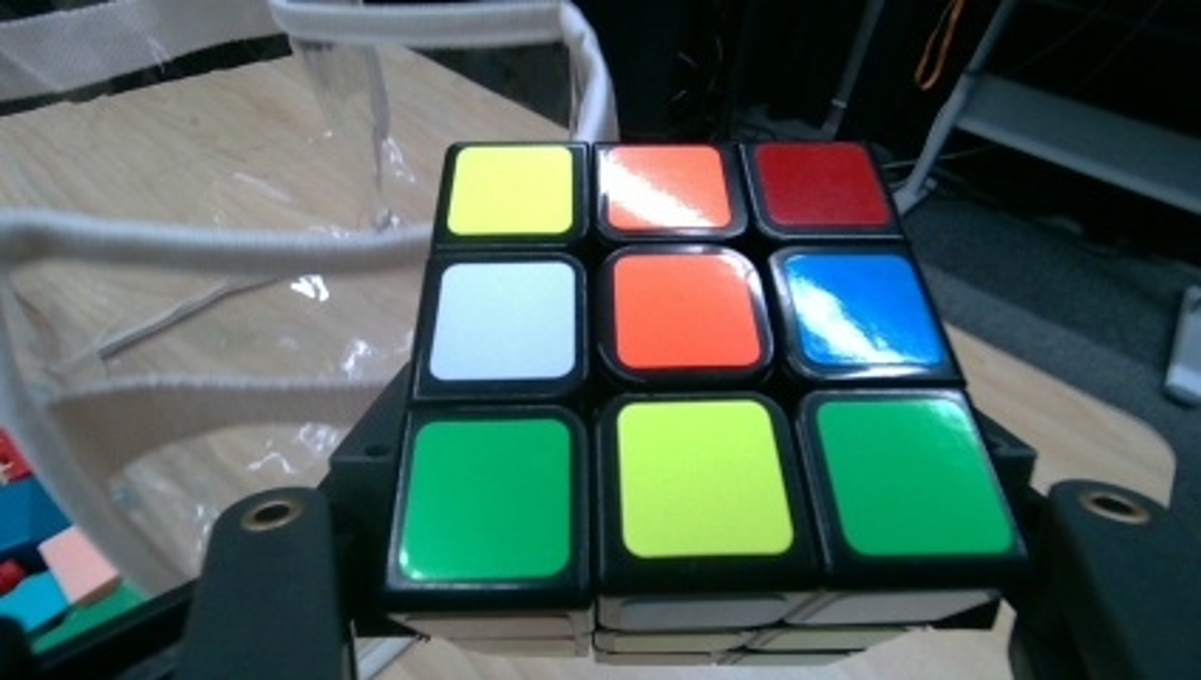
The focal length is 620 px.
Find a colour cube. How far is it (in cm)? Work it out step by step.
Location: (698, 488)
Edge pixels: (409, 403), (970, 403)
Size in the image = 970 − 409 = 561 px
Physical size ≈ 6.4 cm
Depth = focal length × physical size / size in the image = 620 × 6.4 / 561 = 7.1 cm
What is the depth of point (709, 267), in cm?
7.9
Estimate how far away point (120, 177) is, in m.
0.455
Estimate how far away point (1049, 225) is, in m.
1.852
